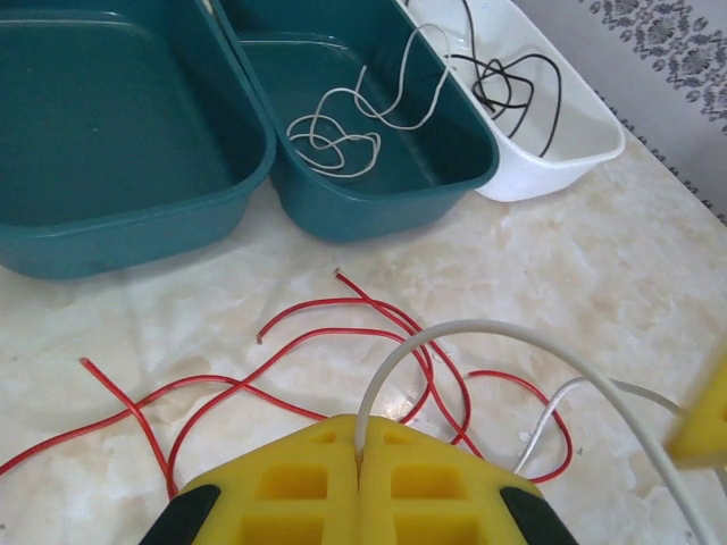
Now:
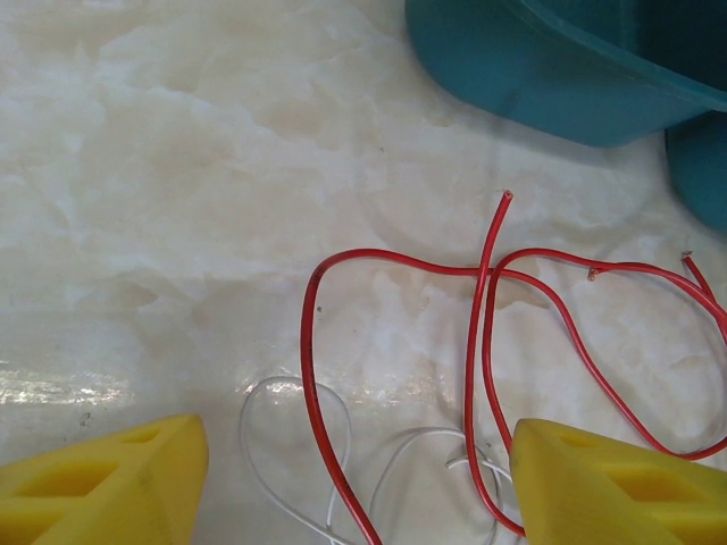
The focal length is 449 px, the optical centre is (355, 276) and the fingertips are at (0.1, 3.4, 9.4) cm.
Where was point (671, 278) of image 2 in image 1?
[330, 301]
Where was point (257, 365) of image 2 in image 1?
out of view
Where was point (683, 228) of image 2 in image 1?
[327, 252]
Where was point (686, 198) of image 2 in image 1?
[315, 232]
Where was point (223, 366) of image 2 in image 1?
out of view
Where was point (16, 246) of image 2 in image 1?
out of view
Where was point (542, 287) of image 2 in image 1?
[215, 377]
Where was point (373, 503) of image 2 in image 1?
out of view
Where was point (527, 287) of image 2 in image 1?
[203, 383]
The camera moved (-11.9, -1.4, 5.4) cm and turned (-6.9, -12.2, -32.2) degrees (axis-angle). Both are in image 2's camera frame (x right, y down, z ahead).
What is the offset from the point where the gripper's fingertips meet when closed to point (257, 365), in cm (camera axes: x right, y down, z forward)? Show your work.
Same point in image 1: out of view, so can't triangulate
Depth by eye: about 15.5 cm
Right of the camera = (x - centre x) * depth / focal length = (257 - 355) * 15.5 / 449 = -3.4 cm
Down from the camera = (y - centre y) * depth / focal length = (365 - 276) * 15.5 / 449 = 3.1 cm
From the fingertips = (right, down, depth) - fingertips = (-3.4, 3.1, 15.5) - (0.1, 3.4, 9.4) = (-3.5, -0.3, 6.1) cm
Between the fingers? no
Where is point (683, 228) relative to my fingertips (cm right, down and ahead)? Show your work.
Same point in image 1: (327, 252)
Lens distortion: small
With the camera's turn undone = (327, 252) rotated by (6.9, 12.2, 32.2) degrees = (451, 214)
Parallax in x = 451 - 683 = -232 px
Pixels from centre = 451 - 355 = 96 px
Depth = (focal length * move right - pixels from centre * move ahead) / parallax = (449 * (-11.9) - 96 * 5.4) / (-232) = (-5343.1 - 518.4) / (-232) = -5861.5 / (-232) = 25.3 cm
Right of the camera: about 18.7 cm
Down from the camera: about -2.7 cm
From the fingertips = (right, down, depth) - fingertips = (18.7, -2.7, 25.3) - (0.1, 3.4, 9.4) = (18.6, -6.1, 15.9) cm
Between the fingers? no
